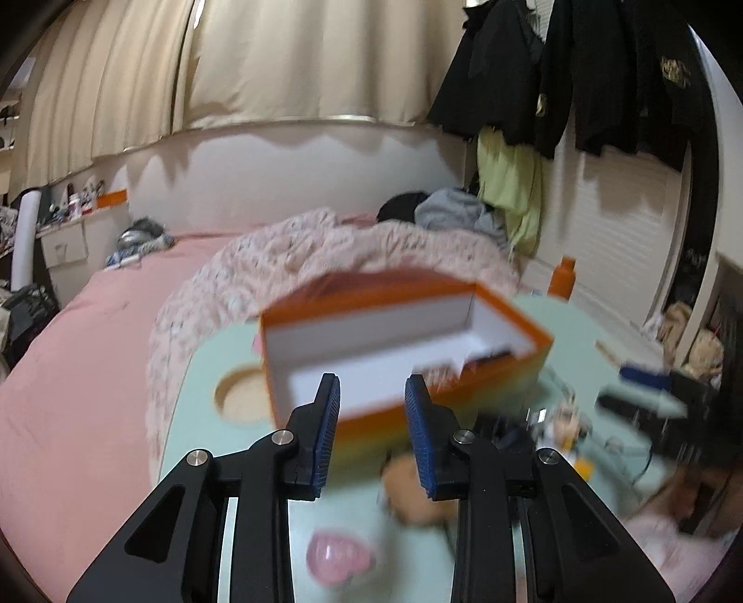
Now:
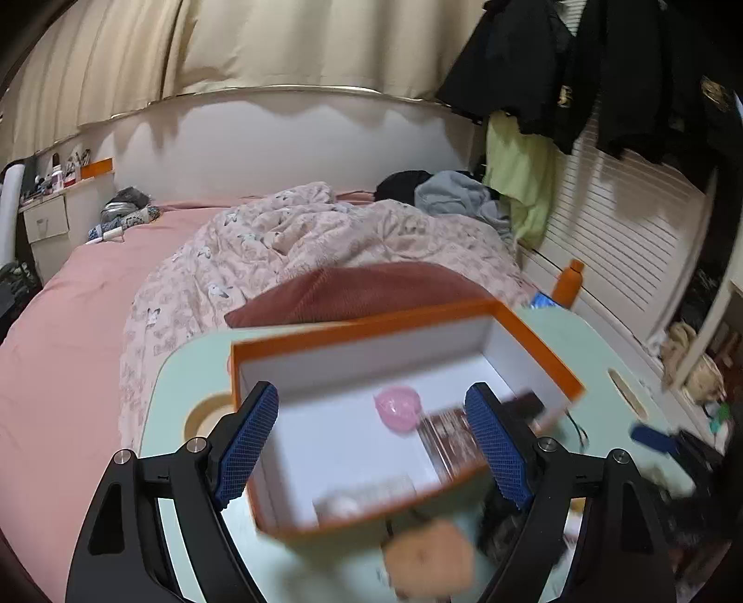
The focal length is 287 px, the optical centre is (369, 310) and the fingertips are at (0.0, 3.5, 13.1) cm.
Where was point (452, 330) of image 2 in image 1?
[437, 305]
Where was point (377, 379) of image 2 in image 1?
[379, 348]
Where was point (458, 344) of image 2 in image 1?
[447, 321]
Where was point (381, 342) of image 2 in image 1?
[378, 314]
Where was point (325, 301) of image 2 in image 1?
[333, 295]
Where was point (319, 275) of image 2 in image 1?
[327, 277]
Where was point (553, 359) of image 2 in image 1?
[526, 319]
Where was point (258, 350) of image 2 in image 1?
[279, 319]
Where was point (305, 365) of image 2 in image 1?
[317, 333]
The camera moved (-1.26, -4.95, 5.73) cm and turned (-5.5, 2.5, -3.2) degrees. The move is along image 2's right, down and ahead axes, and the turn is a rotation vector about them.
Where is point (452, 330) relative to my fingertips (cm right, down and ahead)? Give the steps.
Same point in image 1: (437, 305)
Lens distortion: small
Without the rotation = (437, 305) rotated by (5.5, -2.5, 3.2) degrees = (425, 281)
Disparity in y = 281 − 330 = -49 px
Pixels from centre = 281 − 310 = -29 px
Depth = (focal length × move down − pixels from centre × move ahead) / disparity = (287 × (-4.95) − (-29) × 5.73) / (-49) = (-1420.65 − (-166.17)) / (-49) = -1254.48 / (-49) = 25.6 cm
Right of the camera ≈ 7.6 cm
Down from the camera ≈ 1.9 cm
From the fingertips = (right, down, depth) − fingertips = (7.6, 1.9, 25.6) − (0.0, 3.5, 13.1) = (7.6, -1.6, 12.5) cm
Between the fingers? no
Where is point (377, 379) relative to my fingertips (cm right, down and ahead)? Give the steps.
Same point in image 1: (379, 348)
Lens distortion: small
Without the rotation = (379, 348) rotated by (5.5, -2.5, 3.2) degrees = (365, 320)
Disparity in y = 320 − 379 = -59 px
Pixels from centre = 320 − 310 = 10 px
Depth = (focal length × move down − pixels from centre × move ahead) / disparity = (287 × (-4.95) − 10 × 5.73) / (-59) = (-1420.65 − 57.3) / (-59) = -1477.95 / (-59) = 25.1 cm
Right of the camera ≈ 0.7 cm
Down from the camera ≈ 6.2 cm
From the fingertips = (right, down, depth) − fingertips = (0.7, 6.2, 25.1) − (0.0, 3.5, 13.1) = (0.7, 2.7, 12.0) cm
Between the fingers? no
